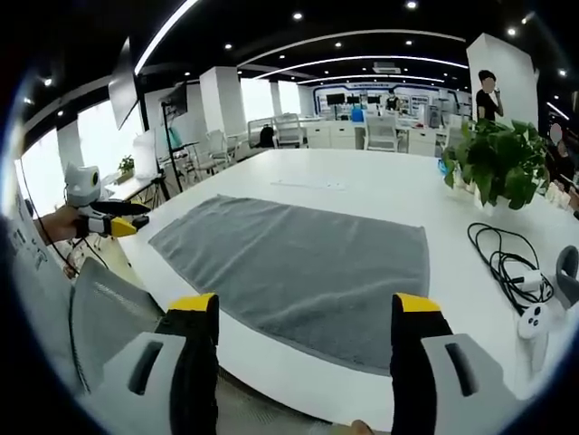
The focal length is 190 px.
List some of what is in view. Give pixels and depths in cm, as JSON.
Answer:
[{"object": "grey towel", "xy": [298, 266], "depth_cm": 34.2}, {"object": "table", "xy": [363, 186], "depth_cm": 62.1}]

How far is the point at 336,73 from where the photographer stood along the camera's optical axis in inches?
216.21

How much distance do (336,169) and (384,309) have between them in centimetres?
66.4

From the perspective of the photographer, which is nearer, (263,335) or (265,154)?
(263,335)

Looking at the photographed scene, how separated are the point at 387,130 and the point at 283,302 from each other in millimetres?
2794

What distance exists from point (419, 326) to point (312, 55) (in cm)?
612.5

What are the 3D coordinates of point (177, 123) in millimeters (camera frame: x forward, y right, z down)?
(3790, -3107, -2237)

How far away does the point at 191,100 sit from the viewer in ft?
12.894

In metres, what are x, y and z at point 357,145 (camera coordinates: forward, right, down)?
(2.699, 0.897, -1.001)

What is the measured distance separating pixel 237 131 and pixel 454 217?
4.852 metres

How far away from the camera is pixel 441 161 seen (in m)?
0.705

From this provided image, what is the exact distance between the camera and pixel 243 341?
0.220m

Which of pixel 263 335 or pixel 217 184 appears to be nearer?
pixel 263 335

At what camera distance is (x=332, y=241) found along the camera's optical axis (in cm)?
39.3

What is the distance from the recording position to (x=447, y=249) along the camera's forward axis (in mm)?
309

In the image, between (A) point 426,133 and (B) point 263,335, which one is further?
(A) point 426,133

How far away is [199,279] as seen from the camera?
1.070ft

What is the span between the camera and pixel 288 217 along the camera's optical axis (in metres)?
0.495
